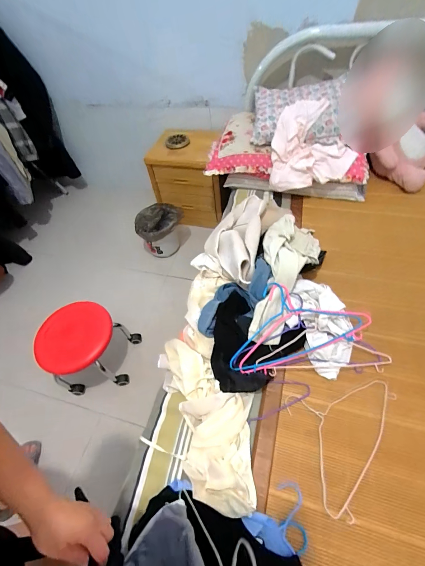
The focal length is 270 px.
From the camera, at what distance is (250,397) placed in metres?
0.83

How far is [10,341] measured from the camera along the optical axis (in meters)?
2.11

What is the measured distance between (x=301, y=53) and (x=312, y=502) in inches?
66.10

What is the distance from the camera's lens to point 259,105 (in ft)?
4.15

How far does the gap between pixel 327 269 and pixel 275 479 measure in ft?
2.51

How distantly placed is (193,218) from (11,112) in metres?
1.31

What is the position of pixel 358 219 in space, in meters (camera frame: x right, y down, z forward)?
(0.677, -0.294, 1.260)

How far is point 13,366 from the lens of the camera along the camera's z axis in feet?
6.83

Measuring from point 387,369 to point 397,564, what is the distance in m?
0.45

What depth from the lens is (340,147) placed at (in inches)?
47.43

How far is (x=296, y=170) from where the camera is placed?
1238 mm

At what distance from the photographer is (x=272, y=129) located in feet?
4.05

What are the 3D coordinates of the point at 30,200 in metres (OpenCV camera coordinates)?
(-1.305, -0.593, 1.934)

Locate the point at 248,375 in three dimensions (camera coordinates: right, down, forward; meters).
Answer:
(0.109, 0.280, 0.820)

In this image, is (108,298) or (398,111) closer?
(398,111)

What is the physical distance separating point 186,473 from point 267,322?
479 mm

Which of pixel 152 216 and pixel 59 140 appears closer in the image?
pixel 152 216

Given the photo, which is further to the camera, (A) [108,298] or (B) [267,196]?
(A) [108,298]

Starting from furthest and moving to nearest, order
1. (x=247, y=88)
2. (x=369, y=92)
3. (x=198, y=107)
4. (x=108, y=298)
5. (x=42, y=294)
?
(x=42, y=294), (x=108, y=298), (x=198, y=107), (x=247, y=88), (x=369, y=92)

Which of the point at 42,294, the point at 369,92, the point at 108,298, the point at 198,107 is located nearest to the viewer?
the point at 369,92

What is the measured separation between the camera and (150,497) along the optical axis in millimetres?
695

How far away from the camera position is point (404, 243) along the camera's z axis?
114.6 centimetres

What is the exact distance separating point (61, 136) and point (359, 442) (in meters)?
2.75
